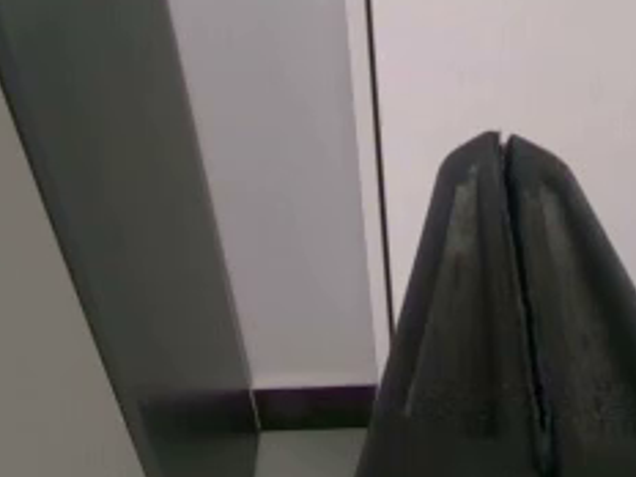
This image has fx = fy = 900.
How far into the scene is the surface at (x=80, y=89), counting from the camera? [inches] 20.8in or so.
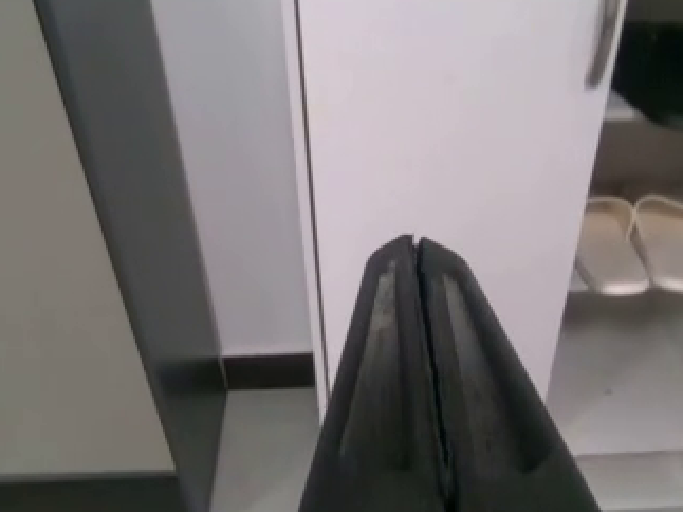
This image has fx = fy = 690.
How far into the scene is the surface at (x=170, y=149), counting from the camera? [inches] 31.2in or so.
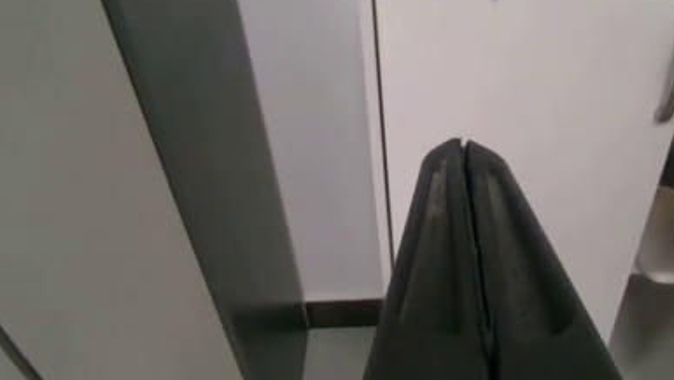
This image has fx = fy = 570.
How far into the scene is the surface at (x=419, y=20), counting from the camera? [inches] 15.2in or so.
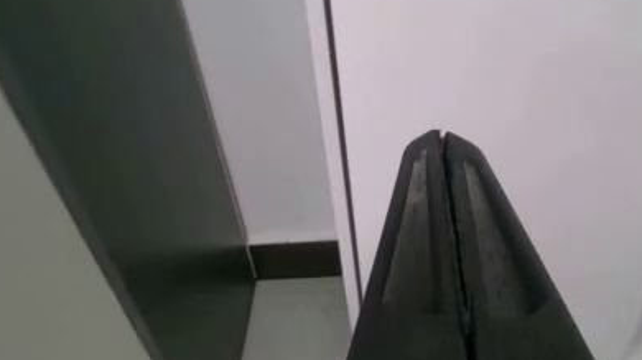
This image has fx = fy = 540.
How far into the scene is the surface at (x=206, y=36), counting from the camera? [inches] 22.3in or so.
